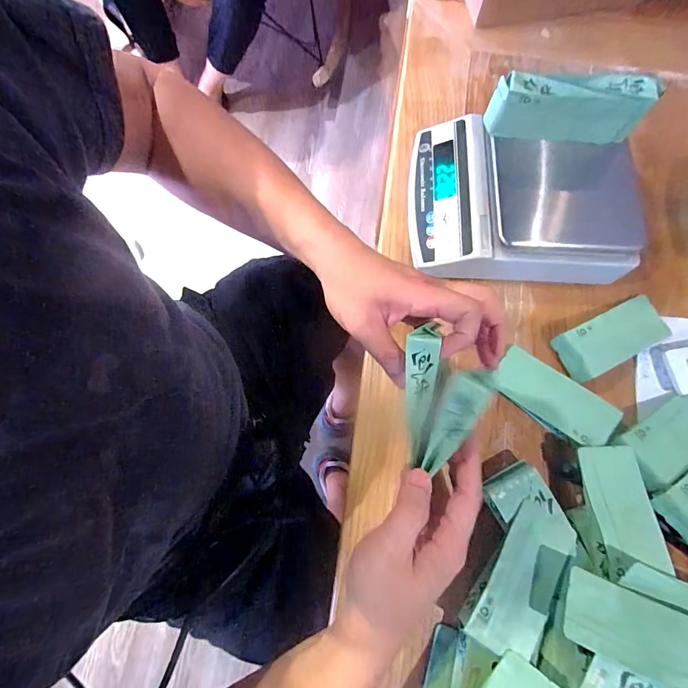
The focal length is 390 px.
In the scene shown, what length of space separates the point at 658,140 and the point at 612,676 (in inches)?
24.13

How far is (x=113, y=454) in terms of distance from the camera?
0.262 meters

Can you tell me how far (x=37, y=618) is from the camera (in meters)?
0.202

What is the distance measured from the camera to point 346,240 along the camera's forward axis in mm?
321

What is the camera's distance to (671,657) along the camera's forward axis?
11.92 inches

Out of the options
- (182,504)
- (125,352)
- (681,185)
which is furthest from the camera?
(681,185)

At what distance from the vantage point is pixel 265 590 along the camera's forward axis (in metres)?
0.482

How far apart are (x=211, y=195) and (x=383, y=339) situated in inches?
8.19

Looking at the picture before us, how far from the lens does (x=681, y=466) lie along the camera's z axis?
38.3 centimetres

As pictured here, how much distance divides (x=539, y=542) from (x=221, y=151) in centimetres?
45.3

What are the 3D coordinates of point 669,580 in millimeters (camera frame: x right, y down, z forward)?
(282, 205, 339)

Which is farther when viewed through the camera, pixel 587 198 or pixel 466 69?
pixel 466 69

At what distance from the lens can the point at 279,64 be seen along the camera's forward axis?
1392mm

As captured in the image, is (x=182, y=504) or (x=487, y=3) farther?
(x=487, y=3)

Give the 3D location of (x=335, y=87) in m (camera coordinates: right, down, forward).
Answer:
(-0.029, -0.924, 1.415)

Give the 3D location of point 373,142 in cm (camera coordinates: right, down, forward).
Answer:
(10.5, -71.8, 139.5)

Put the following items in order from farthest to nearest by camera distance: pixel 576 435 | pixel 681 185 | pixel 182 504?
pixel 681 185 → pixel 576 435 → pixel 182 504

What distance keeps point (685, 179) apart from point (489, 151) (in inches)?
11.67

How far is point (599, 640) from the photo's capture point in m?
0.313

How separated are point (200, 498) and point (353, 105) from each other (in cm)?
142.9

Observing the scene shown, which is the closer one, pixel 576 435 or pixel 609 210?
pixel 576 435

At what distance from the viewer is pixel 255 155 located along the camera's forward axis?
0.329 m

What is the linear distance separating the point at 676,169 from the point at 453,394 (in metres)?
0.516
